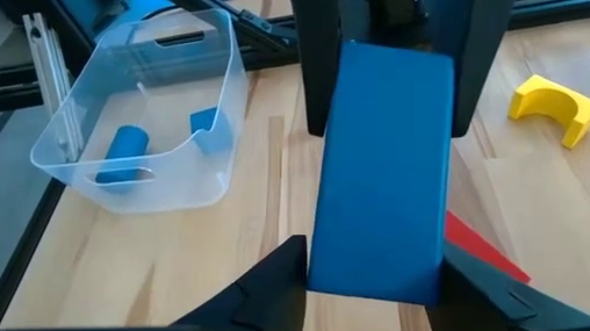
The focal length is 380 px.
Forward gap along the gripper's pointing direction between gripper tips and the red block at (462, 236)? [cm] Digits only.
14.1
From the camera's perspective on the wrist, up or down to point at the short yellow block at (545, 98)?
up
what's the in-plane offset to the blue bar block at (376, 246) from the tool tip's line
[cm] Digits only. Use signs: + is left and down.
(0.0, -1.2)
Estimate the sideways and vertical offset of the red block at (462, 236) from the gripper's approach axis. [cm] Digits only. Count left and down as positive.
(-8.3, 7.2)
